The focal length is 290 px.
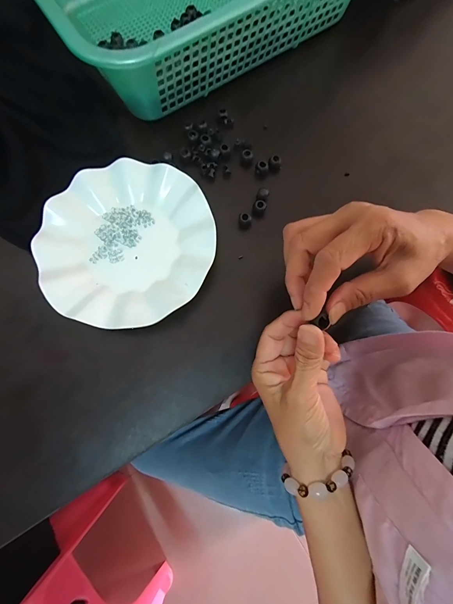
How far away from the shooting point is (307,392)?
21.3 centimetres

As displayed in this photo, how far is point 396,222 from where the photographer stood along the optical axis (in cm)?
19.5

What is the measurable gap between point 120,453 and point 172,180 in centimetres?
28.8

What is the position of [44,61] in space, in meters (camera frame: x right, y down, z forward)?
(-0.193, -0.255, 0.303)

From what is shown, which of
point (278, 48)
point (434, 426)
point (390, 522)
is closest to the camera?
point (390, 522)

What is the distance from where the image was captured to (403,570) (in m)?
0.180

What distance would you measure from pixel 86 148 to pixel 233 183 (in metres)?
0.173

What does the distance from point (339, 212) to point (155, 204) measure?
0.670 ft

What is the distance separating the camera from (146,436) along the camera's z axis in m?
0.280

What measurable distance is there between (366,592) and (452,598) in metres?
0.110

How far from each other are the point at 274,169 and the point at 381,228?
0.631ft

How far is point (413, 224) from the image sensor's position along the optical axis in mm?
208

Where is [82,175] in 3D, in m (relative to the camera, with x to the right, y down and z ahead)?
(-0.158, -0.139, 0.314)

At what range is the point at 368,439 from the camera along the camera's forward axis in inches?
10.76

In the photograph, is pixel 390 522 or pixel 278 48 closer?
pixel 390 522

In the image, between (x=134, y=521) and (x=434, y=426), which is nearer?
(x=434, y=426)

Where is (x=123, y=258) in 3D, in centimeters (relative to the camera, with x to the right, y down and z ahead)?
(-11.4, -4.8, 31.6)

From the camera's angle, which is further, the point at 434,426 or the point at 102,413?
the point at 102,413

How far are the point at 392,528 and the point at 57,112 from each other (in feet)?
1.587

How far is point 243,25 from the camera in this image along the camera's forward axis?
0.295 m

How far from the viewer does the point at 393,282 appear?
0.206 m

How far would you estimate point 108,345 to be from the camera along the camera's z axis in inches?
12.11

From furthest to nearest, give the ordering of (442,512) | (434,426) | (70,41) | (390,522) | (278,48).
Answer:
(278,48), (70,41), (434,426), (390,522), (442,512)
